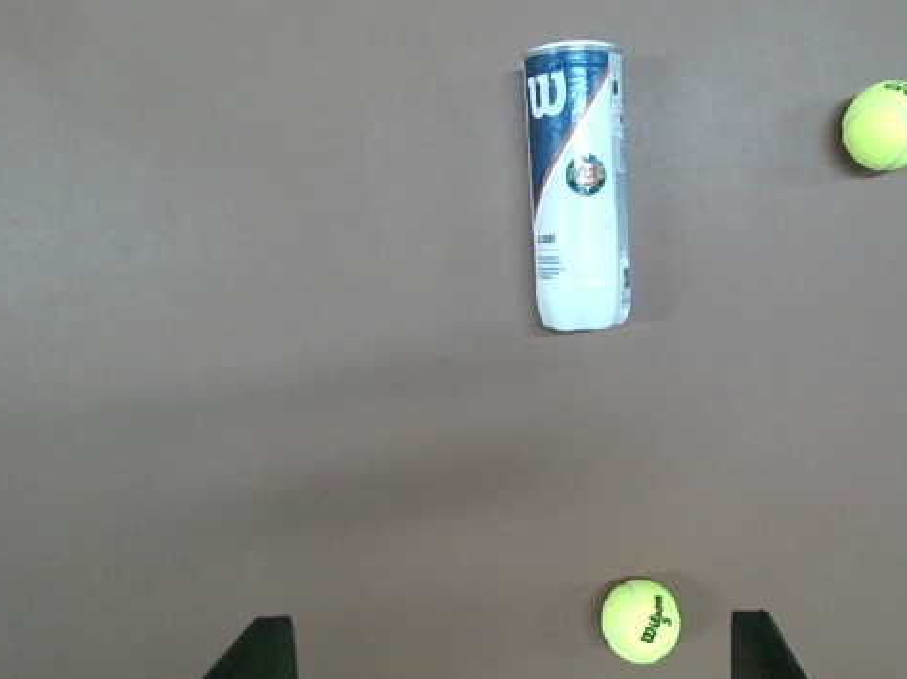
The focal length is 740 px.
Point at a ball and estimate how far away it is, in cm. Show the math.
Location: (888, 117)
Opposite edges: (889, 81), (889, 169)
Size in pixels = 169 - 81 = 88 px
Real size ≈ 6.5 cm
Distance from the camera = focal length * real size / size in pixels = 740 * 6.5 / 88 = 54.7 cm
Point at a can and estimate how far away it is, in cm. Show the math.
Location: (573, 75)
Opposite edges: (571, 40), (584, 329)
Size in pixels = sqrt((584 - 571)^2 + (329 - 40)^2) = 289 px
Real size ≈ 20.9 cm
Distance from the camera = focal length * real size / size in pixels = 740 * 20.9 / 289 = 53.5 cm
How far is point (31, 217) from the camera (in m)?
0.62
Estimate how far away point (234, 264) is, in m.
0.63
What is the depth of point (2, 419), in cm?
65.4
